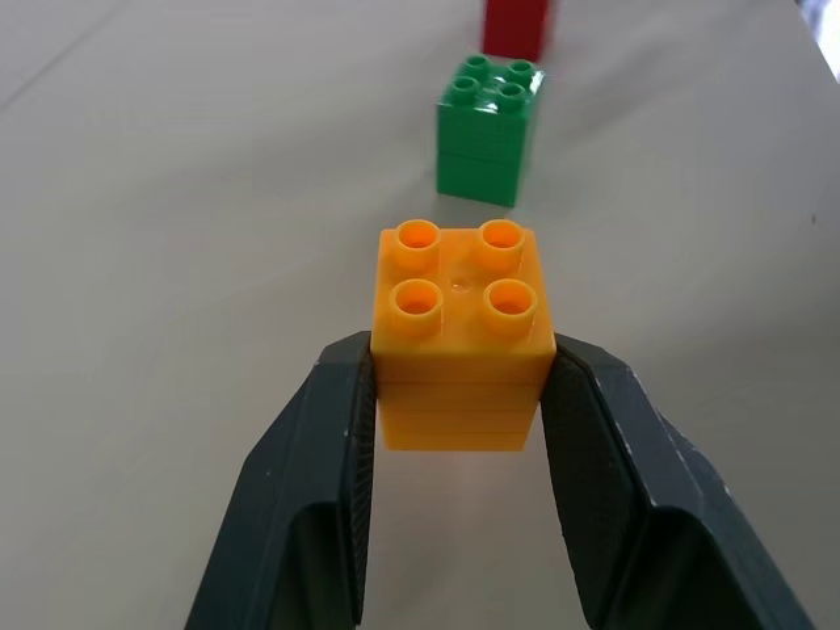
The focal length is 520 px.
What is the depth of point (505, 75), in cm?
18.8
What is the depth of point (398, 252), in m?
0.100
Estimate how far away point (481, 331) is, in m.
0.091
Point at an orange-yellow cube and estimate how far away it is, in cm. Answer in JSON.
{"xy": [460, 335], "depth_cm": 9.1}
